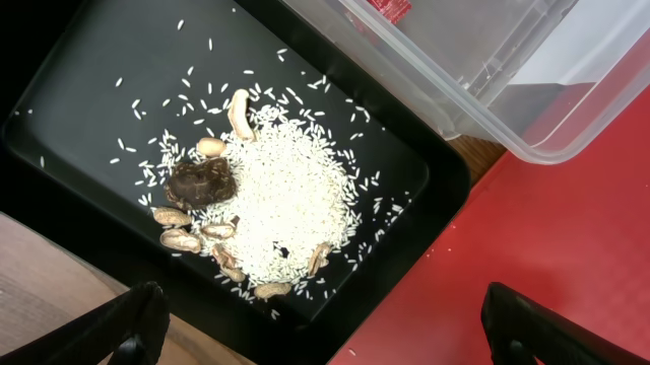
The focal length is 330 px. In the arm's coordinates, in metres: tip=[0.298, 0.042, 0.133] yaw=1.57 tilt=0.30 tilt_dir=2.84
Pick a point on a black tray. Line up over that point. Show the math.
Black tray: pixel (120, 42)
Spot straight below the gripper: (306, 198)
Offset right in the picture ≈ -0.116 m
Offset up in the picture ≈ 0.100 m
Picture right, in the arm's axes = (cos(yaw), sin(yaw)) = (cos(1.57), sin(1.57)) = (0.001, 1.000)
Picture up, in the arm's axes = (-sin(yaw), cos(yaw)) = (-1.000, 0.001)
Move = offset right * picture right + offset up * picture up = -0.116 * (0.001, 1.000) + 0.100 * (-1.000, 0.001) = (-0.100, -0.116) m
Goal = tip + move = (0.298, 0.042) + (-0.100, -0.116) = (0.198, -0.074) m
Distance to move = sqrt((-0.100)^2 + (-0.116)^2) = 0.153 m
Lined up already (within 0.02 m)? 0.153 >= 0.02, so no
